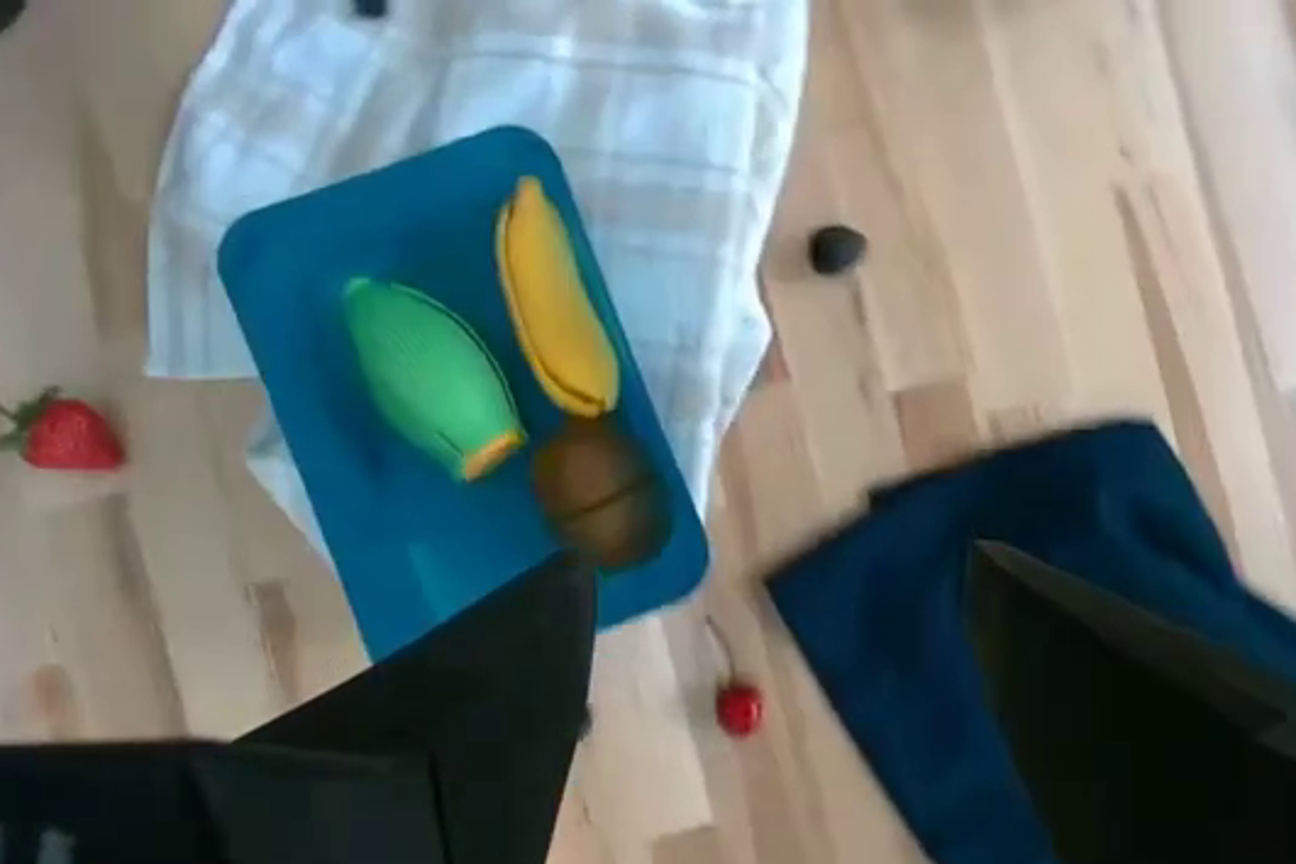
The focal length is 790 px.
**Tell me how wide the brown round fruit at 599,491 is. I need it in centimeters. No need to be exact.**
Close to 5 centimeters.

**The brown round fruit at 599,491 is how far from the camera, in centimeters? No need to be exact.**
It's about 31 centimeters away.

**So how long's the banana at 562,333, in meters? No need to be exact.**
About 0.09 meters, I think.

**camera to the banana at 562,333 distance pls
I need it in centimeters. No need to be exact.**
32 centimeters.

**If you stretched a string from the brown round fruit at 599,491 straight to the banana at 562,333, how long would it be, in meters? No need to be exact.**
About 0.07 meters.

